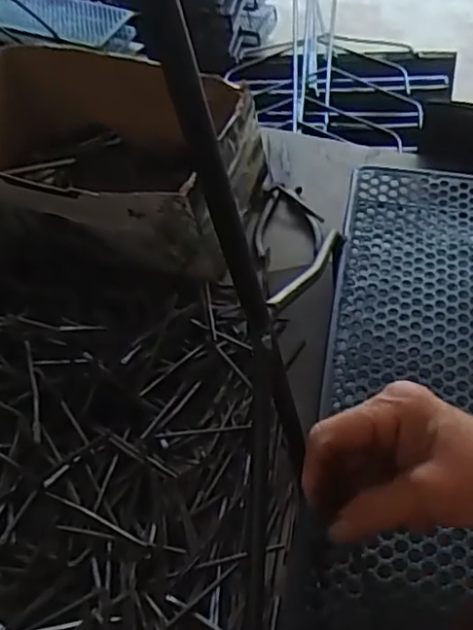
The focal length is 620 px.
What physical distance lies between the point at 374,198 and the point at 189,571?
34.3 cm

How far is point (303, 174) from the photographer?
2.352 feet

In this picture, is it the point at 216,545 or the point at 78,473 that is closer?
the point at 216,545

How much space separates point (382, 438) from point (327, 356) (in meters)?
0.257

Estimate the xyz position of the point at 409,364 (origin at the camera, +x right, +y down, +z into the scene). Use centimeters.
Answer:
(15.3, 4.4, 53.7)

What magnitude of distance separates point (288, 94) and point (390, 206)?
1134 mm

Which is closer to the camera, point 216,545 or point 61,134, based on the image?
point 216,545

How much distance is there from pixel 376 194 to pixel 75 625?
1.353ft

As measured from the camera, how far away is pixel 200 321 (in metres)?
0.569

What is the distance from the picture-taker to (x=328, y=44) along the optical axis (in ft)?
5.539

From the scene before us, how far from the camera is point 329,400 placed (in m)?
0.539

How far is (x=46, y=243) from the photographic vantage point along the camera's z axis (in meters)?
0.648

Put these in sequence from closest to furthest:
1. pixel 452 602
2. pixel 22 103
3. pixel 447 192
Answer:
pixel 452 602 → pixel 447 192 → pixel 22 103

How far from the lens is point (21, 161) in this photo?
29.62 inches

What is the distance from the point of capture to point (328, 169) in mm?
729

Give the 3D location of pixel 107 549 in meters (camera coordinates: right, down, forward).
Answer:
(-0.092, 0.171, 0.451)

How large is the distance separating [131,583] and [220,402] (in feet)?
0.530

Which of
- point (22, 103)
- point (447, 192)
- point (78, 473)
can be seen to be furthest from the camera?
point (22, 103)

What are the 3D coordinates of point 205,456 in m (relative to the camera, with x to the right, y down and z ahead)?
(-0.024, 0.115, 0.501)

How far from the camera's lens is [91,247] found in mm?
640

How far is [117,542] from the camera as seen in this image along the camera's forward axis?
45.0cm

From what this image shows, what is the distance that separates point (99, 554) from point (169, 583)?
2.27 inches

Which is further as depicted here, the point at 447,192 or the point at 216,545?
the point at 447,192
